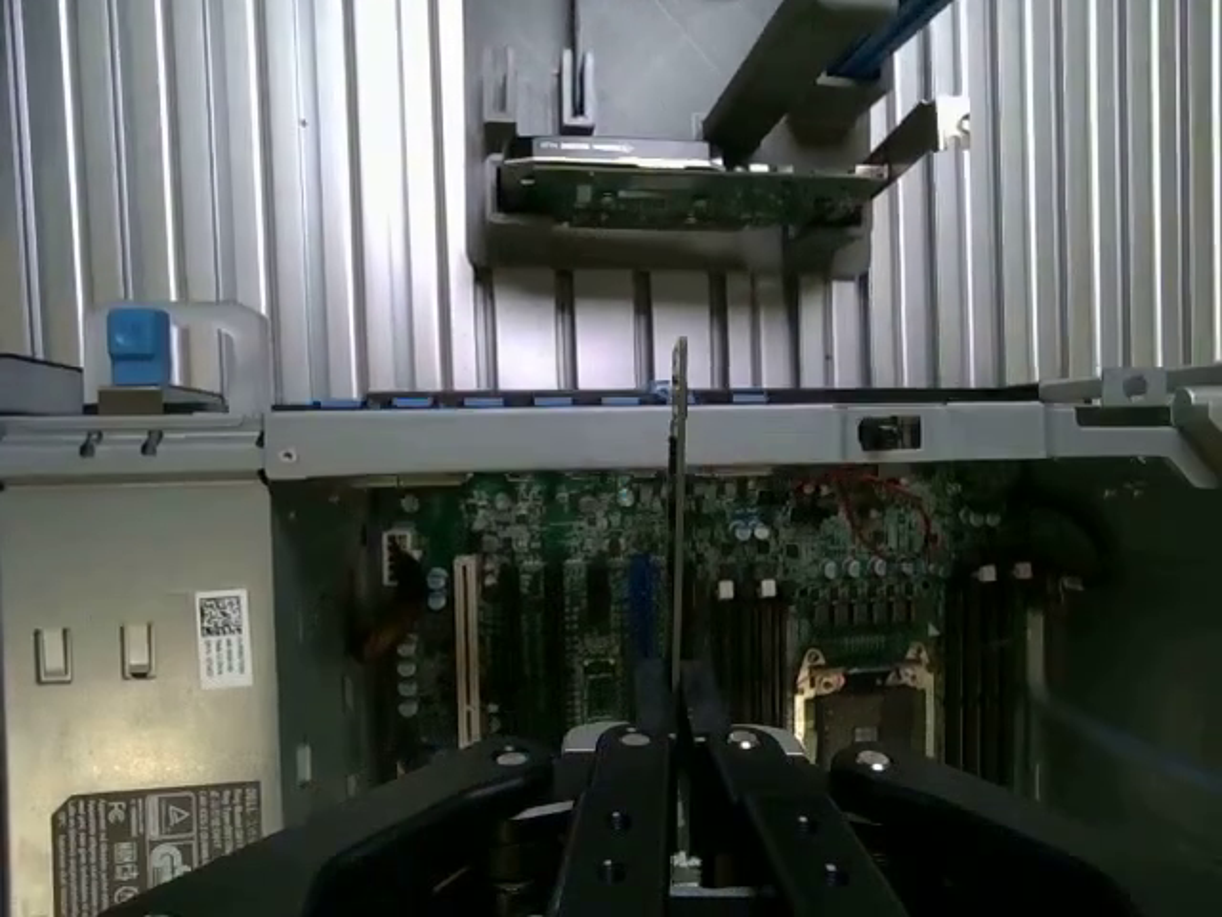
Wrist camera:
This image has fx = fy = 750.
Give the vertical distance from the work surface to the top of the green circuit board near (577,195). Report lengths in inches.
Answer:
Its top is 3.0 inches up.
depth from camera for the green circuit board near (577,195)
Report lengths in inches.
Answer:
It's 12.6 inches away.
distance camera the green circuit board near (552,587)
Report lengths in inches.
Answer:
Depth: 14.0 inches.
